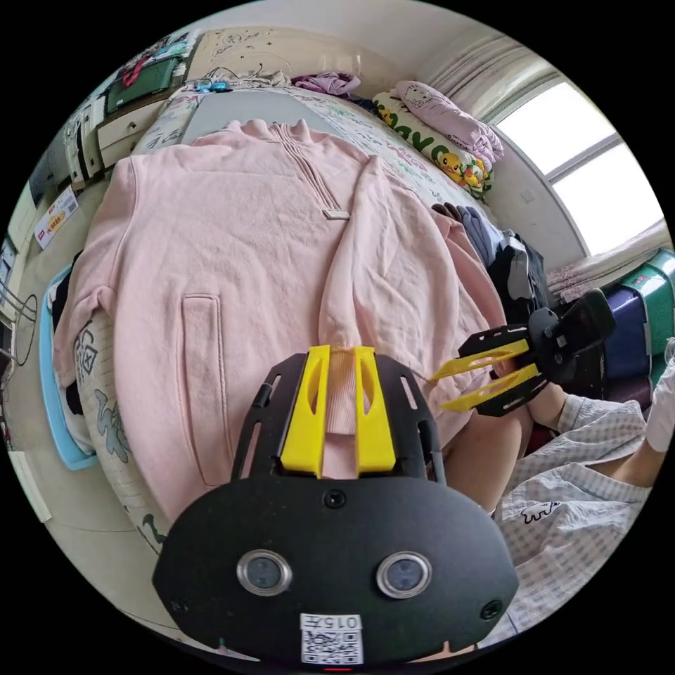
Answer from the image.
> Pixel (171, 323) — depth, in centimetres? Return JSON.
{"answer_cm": 12}
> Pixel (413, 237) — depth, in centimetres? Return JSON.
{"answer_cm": 28}
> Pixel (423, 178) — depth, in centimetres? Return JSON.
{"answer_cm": 51}
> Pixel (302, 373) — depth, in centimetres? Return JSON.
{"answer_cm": 10}
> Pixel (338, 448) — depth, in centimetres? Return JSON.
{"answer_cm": 16}
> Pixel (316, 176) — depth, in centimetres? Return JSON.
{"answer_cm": 24}
